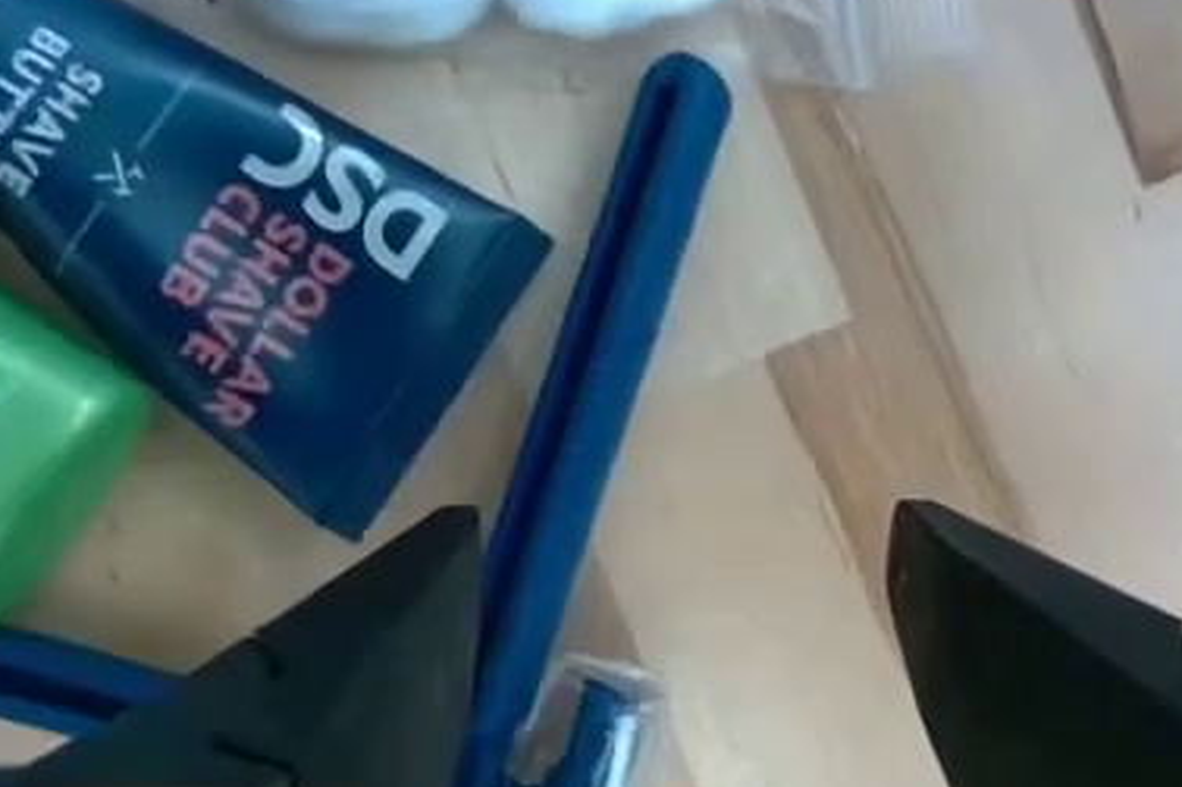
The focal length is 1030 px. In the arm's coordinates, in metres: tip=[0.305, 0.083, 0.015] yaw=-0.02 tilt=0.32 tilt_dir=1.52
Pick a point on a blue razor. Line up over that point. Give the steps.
Blue razor: at (600, 424)
Going straight down, the gripper lands at: (690, 522)
Error right in the image: about -0.012 m
Error up in the image: about 0.013 m
Image right, in the arm's axes = (cos(yaw), sin(yaw)) = (cos(-0.02), sin(-0.02)) = (1.000, -0.020)
Image up, in the arm's axes = (-sin(yaw), cos(yaw)) = (0.020, 1.000)
Move = error right * image right + error up * image up = -0.012 * (1.000, -0.020) + 0.013 * (0.020, 1.000) = (-0.012, 0.013) m
Target = tip + move = (0.305, 0.083) + (-0.012, 0.013) = (0.293, 0.096) m
Distance to move = sqrt((-0.012)^2 + 0.013^2) = 0.018 m
Lined up to begin with (within 0.02 m)? 0.018 < 0.02, so yes
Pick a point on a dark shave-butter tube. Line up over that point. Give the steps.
Dark shave-butter tube: at (83, 202)
Going straight down, the gripper lands at: (690, 522)
Error right in the image: about -0.066 m
Error up in the image: about 0.038 m
Image right, in the arm's axes = (cos(yaw), sin(yaw)) = (cos(-0.02), sin(-0.02)) = (1.000, -0.020)
Image up, in the arm's axes = (-sin(yaw), cos(yaw)) = (0.020, 1.000)
Move = error right * image right + error up * image up = -0.066 * (1.000, -0.020) + 0.038 * (0.020, 1.000) = (-0.065, 0.039) m
Target = tip + move = (0.305, 0.083) + (-0.065, 0.039) = (0.240, 0.122) m
Distance to move = sqrt((-0.065)^2 + 0.039^2) = 0.076 m
Lined up to begin with (within 0.02 m)? 0.076 >= 0.02, so no
